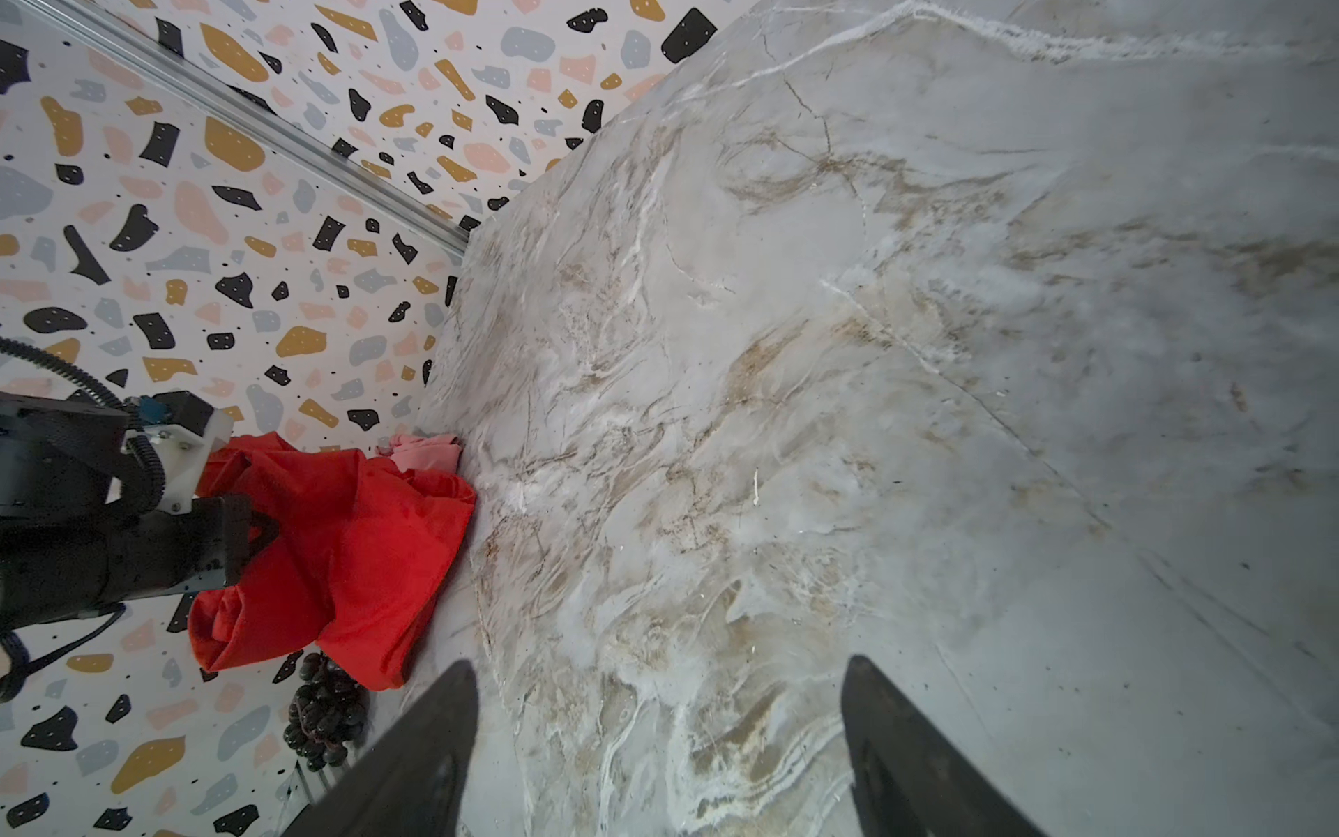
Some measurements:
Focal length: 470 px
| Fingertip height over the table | 143 millimeters |
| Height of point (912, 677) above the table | 0 millimeters |
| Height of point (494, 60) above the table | 114 millimeters |
